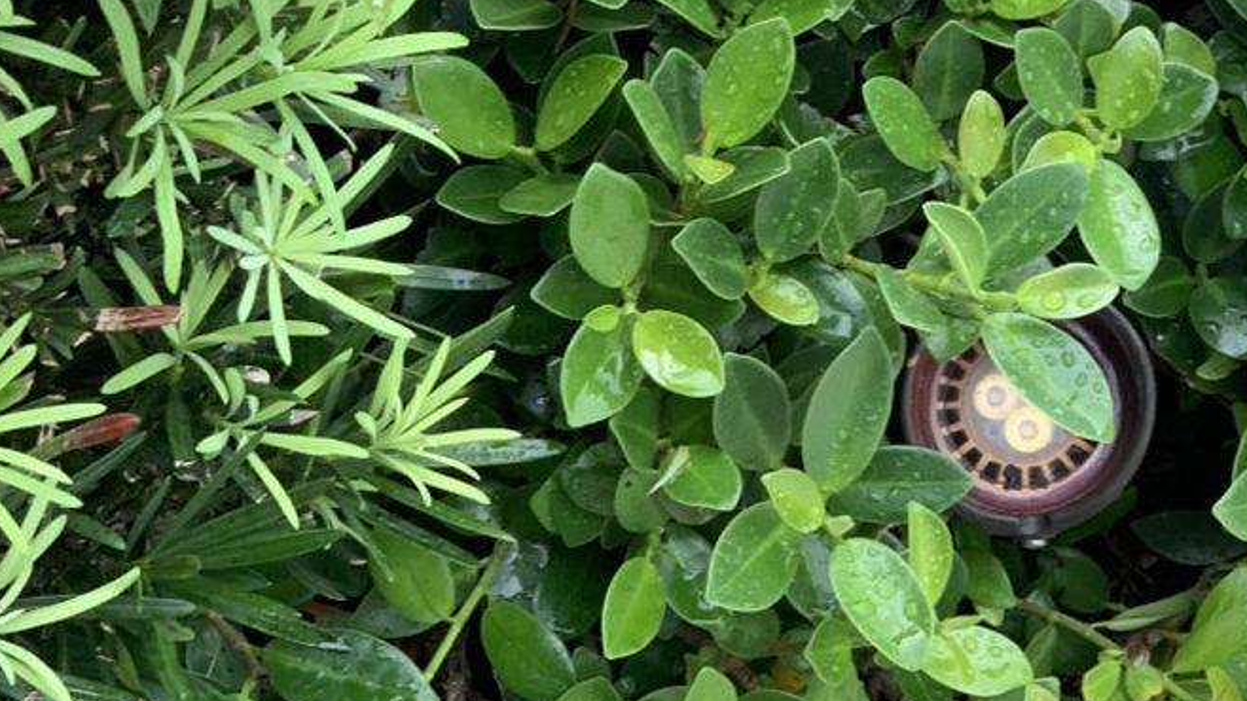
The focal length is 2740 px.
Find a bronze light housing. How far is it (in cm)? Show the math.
Location: (1028, 438)
Opposite edges: (910, 440), (1153, 415)
Size in pixels = √((1153 − 910)² + (440 − 415)²) = 244 px
Physical size ≈ 7.9 cm
Depth = focal length × physical size ÷ size in pixels = 2740 × 7.9 ÷ 244 = 88.7 cm
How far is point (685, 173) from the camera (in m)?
0.774
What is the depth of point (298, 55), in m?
0.640
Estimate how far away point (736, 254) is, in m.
0.775
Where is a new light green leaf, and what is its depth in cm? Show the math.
Location: (747, 82)
Opposite edges: (713, 146), (781, 17)
Size in pixels = √((781 − 713)² + (146 − 17)²) = 146 px
Physical size ≈ 4.0 cm
Depth = focal length × physical size ÷ size in pixels = 2740 × 4.0 ÷ 146 = 75.1 cm
